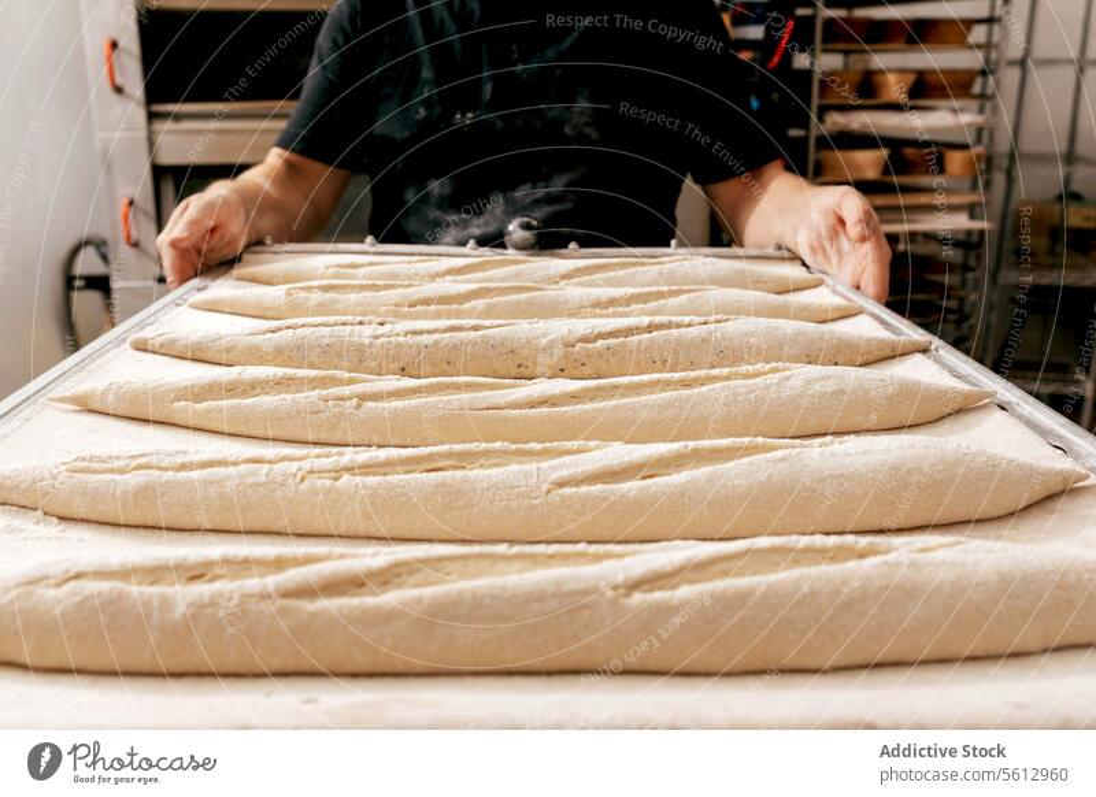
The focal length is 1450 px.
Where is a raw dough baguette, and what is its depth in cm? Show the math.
Pixel: (530, 406)
Endpoints: (58, 399), (989, 392)
Span in the image = √((989 - 58)² + (399 - 392)²) = 931 px
Real span ≈ 55.0 cm
Depth = focal length × real span / span in the image = 1450 × 55.0 / 931 = 85.7 cm
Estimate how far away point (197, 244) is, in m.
1.140
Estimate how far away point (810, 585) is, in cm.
71.7
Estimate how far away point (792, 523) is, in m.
0.772
